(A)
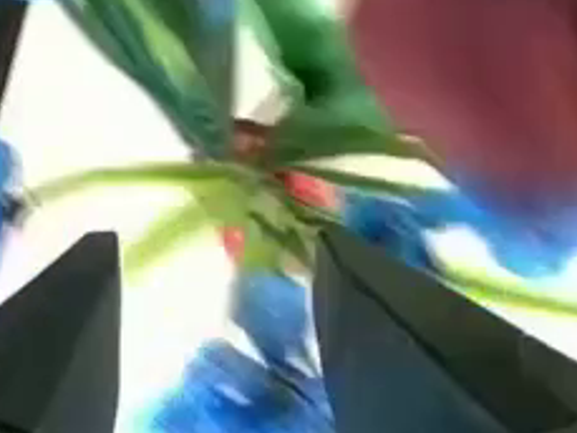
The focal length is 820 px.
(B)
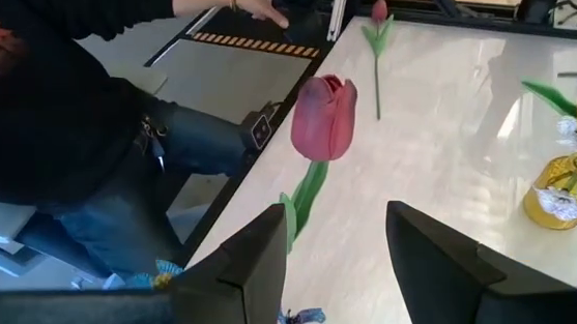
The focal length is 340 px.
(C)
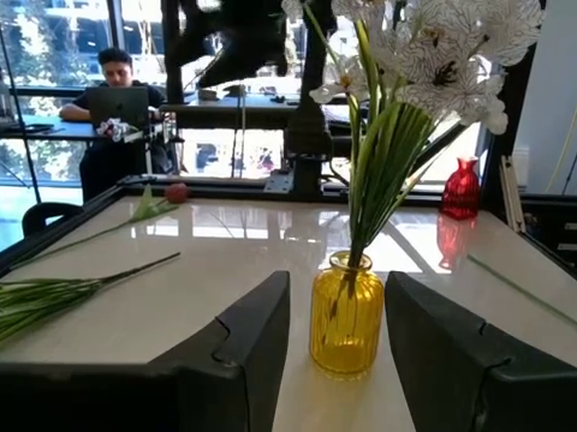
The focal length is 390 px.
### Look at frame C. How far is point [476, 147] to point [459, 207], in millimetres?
133 mm

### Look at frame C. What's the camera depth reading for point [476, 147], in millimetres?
775 mm

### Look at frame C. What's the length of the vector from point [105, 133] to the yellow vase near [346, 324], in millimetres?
2144 mm

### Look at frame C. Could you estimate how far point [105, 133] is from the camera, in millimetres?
2126 mm

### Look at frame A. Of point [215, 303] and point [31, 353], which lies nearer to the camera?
Point [31, 353]

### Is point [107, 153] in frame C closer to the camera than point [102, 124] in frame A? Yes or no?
No

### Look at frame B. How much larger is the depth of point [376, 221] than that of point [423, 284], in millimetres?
365 mm

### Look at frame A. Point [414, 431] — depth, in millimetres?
86 mm

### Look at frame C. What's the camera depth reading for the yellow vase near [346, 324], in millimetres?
322 mm

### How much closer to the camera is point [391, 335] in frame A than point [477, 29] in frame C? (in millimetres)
117 mm

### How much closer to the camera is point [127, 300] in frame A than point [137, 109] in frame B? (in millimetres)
216 mm

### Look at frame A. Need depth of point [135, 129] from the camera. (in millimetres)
418 mm

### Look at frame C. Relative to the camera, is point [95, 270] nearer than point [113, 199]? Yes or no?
Yes

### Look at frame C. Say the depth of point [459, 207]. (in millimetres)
745 mm

